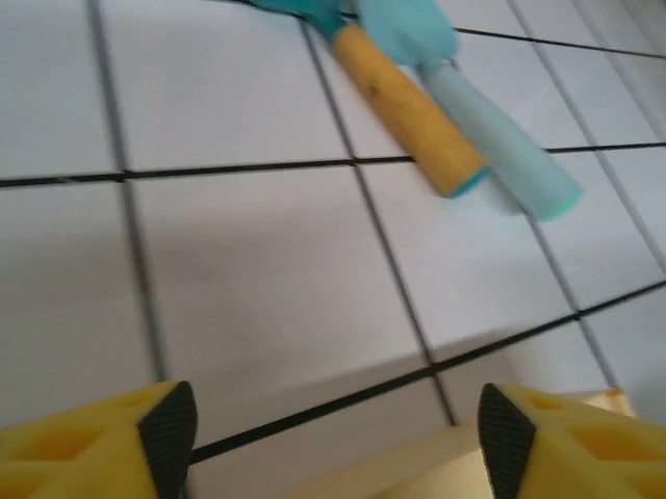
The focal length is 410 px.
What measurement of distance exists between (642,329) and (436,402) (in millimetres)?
150

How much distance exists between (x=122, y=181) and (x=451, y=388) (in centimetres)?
15.0

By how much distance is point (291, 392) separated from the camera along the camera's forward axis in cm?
14.3

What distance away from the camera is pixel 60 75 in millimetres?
156

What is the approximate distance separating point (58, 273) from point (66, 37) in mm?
101

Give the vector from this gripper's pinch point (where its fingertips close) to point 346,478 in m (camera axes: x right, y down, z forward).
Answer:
(0.004, 0.041, 0.041)

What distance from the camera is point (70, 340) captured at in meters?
0.124

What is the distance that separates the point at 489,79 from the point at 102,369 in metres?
0.271

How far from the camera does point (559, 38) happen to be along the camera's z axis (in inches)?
13.16

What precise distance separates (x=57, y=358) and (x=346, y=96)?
0.169 meters

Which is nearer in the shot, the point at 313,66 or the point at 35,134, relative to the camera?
the point at 35,134

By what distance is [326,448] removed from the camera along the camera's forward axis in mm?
140

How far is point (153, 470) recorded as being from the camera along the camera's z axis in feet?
0.247

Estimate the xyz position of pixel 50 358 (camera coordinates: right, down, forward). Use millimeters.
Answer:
(-83, 31, 120)

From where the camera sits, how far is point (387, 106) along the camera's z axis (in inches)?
7.99

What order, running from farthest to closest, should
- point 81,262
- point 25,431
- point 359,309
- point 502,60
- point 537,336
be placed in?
point 502,60
point 537,336
point 359,309
point 81,262
point 25,431

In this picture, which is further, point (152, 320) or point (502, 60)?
point (502, 60)

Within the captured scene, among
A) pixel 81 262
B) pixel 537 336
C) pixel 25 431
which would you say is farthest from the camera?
pixel 537 336

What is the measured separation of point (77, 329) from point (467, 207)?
0.179 meters

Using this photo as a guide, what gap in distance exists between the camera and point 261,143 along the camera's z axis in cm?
17.9

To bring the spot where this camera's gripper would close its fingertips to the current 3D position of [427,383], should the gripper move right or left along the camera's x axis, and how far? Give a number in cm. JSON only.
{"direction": "right", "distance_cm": 3.7}

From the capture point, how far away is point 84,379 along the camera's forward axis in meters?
0.121

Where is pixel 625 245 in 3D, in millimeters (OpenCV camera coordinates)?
(184, -4, 254)

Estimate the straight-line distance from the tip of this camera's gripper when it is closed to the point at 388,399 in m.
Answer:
0.068

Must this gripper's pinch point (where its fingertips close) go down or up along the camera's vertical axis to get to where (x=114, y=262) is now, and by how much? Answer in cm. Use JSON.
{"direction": "up", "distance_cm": 3.1}

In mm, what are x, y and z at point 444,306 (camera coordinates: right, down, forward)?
(50, 24, 182)
